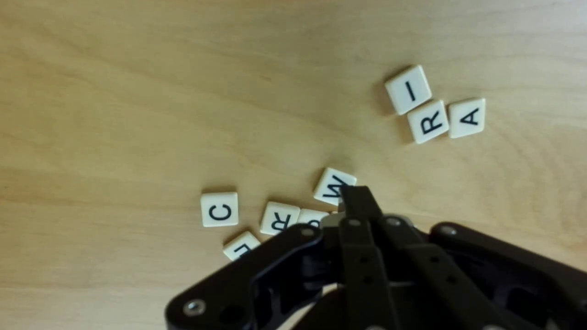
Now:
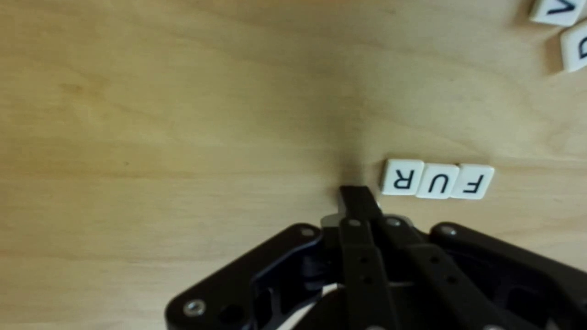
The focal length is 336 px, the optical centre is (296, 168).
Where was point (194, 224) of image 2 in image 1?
[75, 251]
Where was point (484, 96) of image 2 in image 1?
[351, 156]
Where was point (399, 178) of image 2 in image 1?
[277, 220]
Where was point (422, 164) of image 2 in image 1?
[298, 209]
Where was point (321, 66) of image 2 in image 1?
[204, 116]
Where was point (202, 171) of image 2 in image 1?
[86, 200]
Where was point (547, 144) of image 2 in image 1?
[407, 201]
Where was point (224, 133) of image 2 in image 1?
[109, 166]
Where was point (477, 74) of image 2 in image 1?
[343, 137]
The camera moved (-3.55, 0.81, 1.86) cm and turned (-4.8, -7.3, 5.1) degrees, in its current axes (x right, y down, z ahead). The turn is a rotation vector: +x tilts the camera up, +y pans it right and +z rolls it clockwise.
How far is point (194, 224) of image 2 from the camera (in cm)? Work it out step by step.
Match in image 1: (75, 251)
Lens distortion: small
Without the rotation = (75, 251) rotated by (4.8, 7.3, -5.1) degrees = (141, 233)
Parallax in x = 141 - 194 = -53 px
Pixels from centre = 141 - 296 = -155 px
Depth = (focal length · move right - pixels from centre · move ahead) / parallax = (336 · (-3.55) - (-155) · 1.86) / (-53) = (-1192.8 - (-288.3)) / (-53) = -904.5 / (-53) = 17.1 cm
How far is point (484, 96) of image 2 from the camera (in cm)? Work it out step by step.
Match in image 1: (351, 156)
Lens distortion: small
Without the rotation = (351, 156) rotated by (4.8, 7.3, -5.1) degrees = (394, 120)
Parallax in x = 394 - 484 = -90 px
Pixels from centre = 394 - 296 = 98 px
Depth = (focal length · move right - pixels from centre · move ahead) / parallax = (336 · (-3.55) - 98 · 1.86) / (-90) = (-1192.8 - 182.28) / (-90) = -1375.08 / (-90) = 15.3 cm
